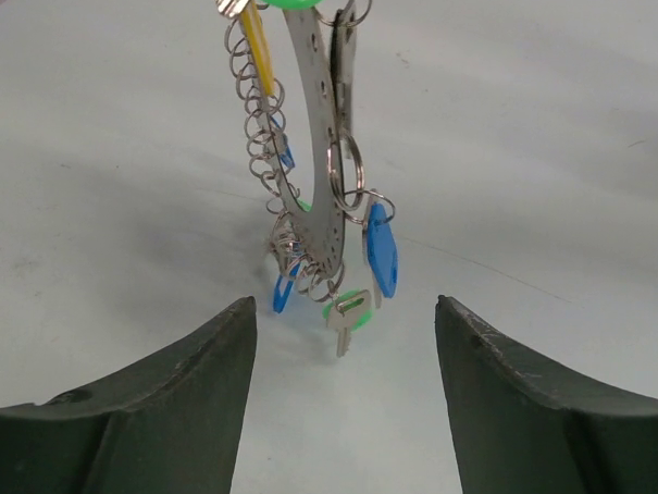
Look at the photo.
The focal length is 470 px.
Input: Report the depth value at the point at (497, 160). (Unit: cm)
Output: 33.4 centimetres.
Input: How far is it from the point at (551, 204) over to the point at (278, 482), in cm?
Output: 24.2 centimetres.
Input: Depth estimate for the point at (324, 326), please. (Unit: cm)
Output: 27.8 centimetres.
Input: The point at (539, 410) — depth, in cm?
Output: 6.8 centimetres.
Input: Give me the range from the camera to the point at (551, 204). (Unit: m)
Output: 0.310 metres.
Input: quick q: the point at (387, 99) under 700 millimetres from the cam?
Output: Yes.
